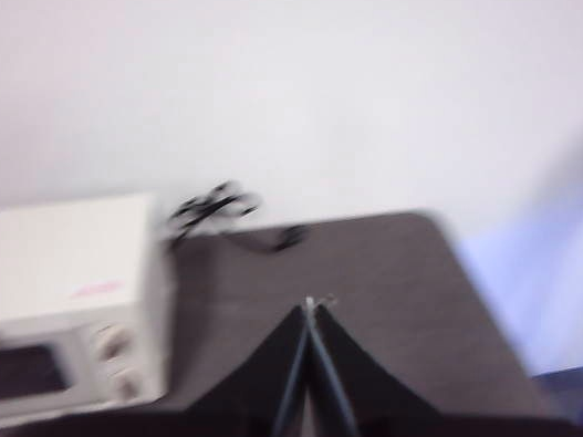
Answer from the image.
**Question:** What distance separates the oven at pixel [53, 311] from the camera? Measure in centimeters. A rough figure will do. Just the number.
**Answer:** 53

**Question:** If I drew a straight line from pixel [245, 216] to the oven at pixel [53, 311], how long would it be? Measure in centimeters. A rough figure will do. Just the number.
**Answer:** 46

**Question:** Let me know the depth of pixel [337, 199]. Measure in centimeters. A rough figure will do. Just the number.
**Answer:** 96

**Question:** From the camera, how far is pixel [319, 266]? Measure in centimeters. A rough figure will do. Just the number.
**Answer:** 89

